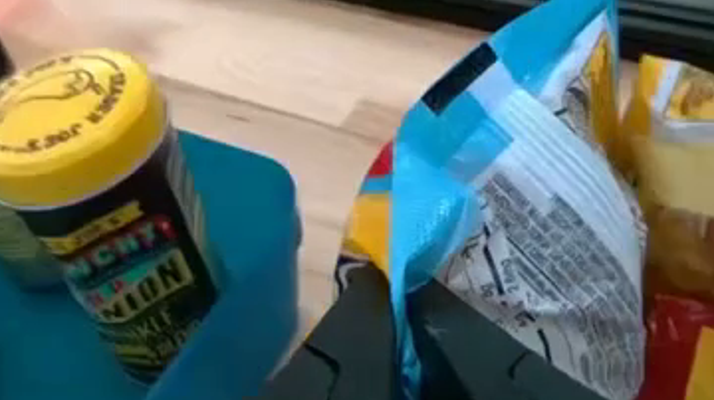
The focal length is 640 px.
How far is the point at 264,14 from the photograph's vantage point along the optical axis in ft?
1.231

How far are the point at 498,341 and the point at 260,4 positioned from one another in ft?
1.121

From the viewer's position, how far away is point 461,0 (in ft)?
1.109

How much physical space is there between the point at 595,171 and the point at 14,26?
15.46 inches

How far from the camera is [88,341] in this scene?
240 millimetres

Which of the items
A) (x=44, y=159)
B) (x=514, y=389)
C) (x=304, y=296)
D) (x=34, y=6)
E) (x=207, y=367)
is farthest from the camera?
(x=34, y=6)

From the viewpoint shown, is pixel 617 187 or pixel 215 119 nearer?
pixel 617 187

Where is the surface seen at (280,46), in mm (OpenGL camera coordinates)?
(-42, 85, -353)

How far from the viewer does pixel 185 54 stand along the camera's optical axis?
0.356m

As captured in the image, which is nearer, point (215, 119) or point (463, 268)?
point (463, 268)

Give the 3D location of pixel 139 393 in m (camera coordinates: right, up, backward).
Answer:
(-0.076, -0.067, -0.224)

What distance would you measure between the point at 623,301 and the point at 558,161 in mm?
27

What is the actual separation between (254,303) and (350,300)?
4.03 inches

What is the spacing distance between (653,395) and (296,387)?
77 mm

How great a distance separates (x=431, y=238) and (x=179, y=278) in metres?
0.116

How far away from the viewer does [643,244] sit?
0.393 feet

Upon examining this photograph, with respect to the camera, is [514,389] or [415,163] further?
[415,163]

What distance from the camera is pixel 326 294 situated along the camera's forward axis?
24.5cm

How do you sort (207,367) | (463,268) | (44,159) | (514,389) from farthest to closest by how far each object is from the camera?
(207,367) > (44,159) > (463,268) > (514,389)

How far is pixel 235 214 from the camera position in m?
0.214

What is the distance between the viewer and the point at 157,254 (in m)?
0.180

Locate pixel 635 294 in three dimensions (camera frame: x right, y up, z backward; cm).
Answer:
(4.9, -1.6, -11.4)

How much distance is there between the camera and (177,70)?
13.70 inches
